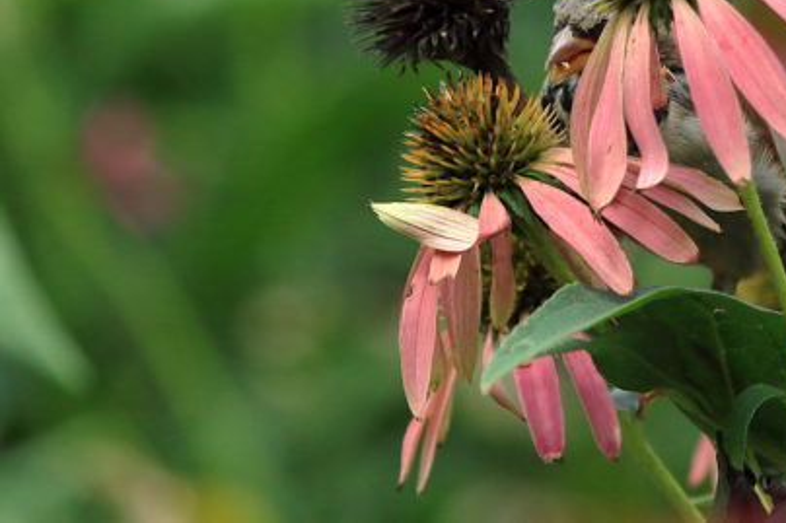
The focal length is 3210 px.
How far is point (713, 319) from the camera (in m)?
0.575
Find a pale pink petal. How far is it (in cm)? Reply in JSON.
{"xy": [609, 125], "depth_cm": 57.9}
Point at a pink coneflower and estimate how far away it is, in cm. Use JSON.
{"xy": [510, 247], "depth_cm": 61.7}
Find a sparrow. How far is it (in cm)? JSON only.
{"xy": [685, 148], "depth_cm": 61.1}
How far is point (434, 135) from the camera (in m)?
0.630
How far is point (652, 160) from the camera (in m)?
0.572
